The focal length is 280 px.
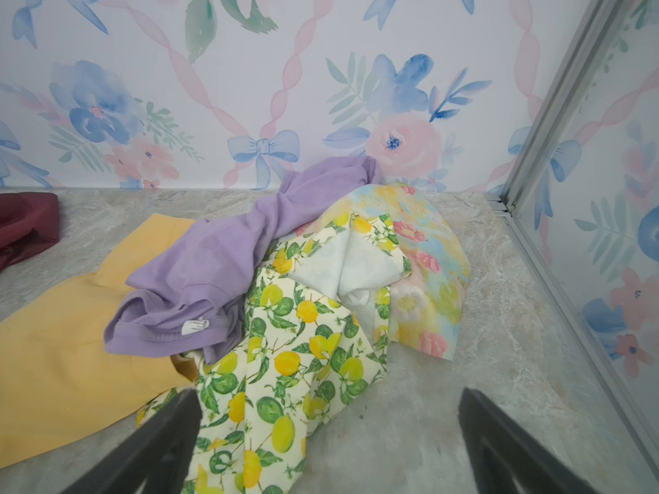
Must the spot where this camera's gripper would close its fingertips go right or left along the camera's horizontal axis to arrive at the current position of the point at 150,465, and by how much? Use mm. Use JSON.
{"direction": "left", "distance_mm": 40}

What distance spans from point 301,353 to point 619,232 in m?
0.44

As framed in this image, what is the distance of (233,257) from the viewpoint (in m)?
0.34

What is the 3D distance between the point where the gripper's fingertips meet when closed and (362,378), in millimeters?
205

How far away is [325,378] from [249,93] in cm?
44.8

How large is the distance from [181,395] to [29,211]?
2.061ft

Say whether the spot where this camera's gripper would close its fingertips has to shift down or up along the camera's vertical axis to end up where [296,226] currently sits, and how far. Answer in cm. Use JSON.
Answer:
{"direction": "up", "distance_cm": 7.8}

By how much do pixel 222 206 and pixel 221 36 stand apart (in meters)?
0.26

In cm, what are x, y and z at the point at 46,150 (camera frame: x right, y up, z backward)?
(-58.0, 18.7, -56.7)

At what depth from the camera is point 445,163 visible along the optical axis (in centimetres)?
54.8

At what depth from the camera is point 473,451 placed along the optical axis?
0.09 meters

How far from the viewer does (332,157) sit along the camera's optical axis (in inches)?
21.04

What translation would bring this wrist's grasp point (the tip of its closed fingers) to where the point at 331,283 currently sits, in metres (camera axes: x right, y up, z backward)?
(0.002, 0.013, -0.206)

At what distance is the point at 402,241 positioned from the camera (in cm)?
37.4

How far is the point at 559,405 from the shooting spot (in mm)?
294

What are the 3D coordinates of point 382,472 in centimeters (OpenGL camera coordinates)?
(4.9, -19.8, -25.9)

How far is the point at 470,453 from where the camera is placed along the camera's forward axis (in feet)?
0.29

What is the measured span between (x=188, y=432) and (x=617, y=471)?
1.264 feet

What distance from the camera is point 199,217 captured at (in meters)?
0.52

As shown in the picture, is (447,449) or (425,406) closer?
(447,449)

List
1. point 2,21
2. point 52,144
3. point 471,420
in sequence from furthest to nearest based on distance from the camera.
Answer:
point 52,144, point 2,21, point 471,420

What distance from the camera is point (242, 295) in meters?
0.31

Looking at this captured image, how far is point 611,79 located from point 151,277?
649 mm

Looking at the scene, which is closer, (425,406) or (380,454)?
(380,454)

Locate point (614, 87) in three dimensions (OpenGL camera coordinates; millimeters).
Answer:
(389, 204, -375)

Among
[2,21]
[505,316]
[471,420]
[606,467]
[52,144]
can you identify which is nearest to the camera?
[471,420]
